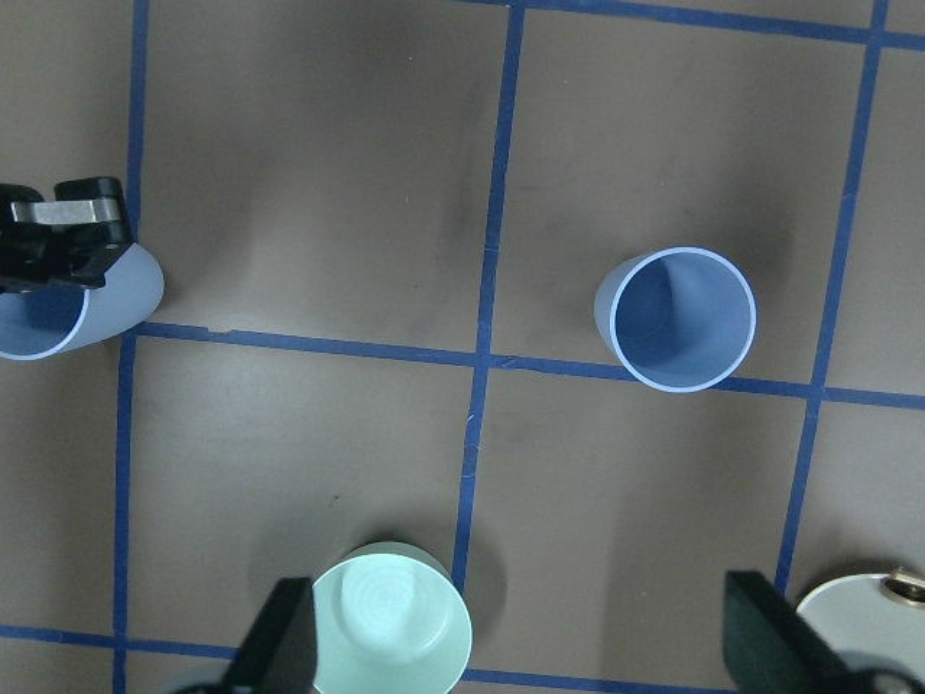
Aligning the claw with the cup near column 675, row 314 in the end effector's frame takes 5.0 inches to the right and 2.0 inches up.
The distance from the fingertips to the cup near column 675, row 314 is 13.0 inches.
